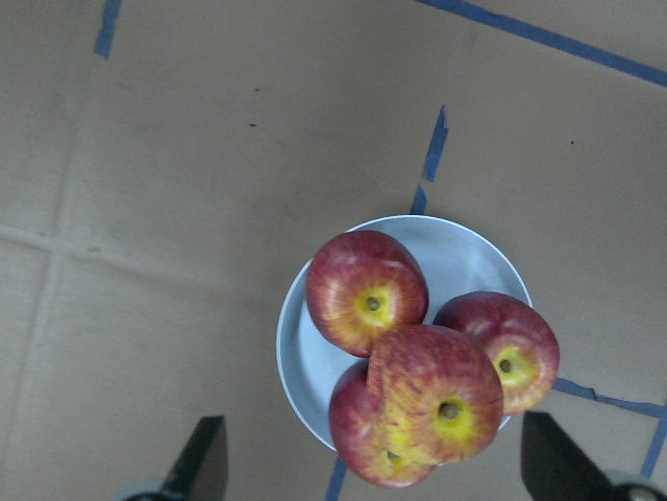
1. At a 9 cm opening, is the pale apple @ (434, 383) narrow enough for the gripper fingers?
Yes.
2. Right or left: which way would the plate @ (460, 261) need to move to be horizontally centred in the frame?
Left.
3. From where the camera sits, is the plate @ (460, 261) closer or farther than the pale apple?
Farther.
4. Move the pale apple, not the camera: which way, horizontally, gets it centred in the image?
Left.
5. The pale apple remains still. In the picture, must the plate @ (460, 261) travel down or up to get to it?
Down.
